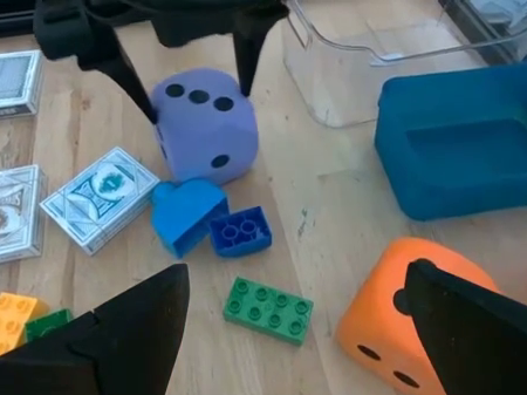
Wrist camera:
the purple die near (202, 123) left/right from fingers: left by 0.06 metres
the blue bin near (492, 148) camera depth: 0.39 metres
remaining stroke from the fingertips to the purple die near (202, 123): 0.22 metres
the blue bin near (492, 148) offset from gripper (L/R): right by 0.23 metres
